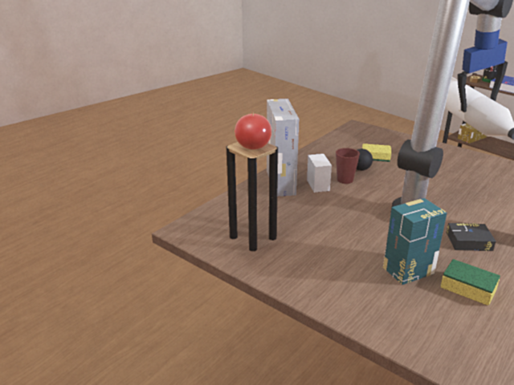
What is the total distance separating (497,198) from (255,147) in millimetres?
736

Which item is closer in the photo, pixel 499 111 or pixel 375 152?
pixel 499 111

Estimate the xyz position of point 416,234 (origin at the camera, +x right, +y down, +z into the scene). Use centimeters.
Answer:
(31.7, 8.4, 100.2)

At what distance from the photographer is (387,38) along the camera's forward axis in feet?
13.370

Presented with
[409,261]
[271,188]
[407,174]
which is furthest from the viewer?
[407,174]

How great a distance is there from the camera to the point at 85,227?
2.785m

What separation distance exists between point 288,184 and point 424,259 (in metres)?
0.446

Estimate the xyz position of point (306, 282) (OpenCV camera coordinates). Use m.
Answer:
(0.105, 0.191, 1.068)

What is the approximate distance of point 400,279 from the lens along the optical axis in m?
1.061

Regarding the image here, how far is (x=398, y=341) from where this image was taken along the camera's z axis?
3.026ft

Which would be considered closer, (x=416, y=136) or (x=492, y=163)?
(x=416, y=136)

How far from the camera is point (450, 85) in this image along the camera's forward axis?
1.497m

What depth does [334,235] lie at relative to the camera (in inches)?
48.11

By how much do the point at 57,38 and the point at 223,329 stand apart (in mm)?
3119

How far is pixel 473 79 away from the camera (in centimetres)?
226.7

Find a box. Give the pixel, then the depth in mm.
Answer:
(414, 240), 1007 mm

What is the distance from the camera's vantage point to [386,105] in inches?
169.14

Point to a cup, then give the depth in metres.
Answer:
[346, 164], 1.412 metres

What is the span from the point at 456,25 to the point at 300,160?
2.132ft
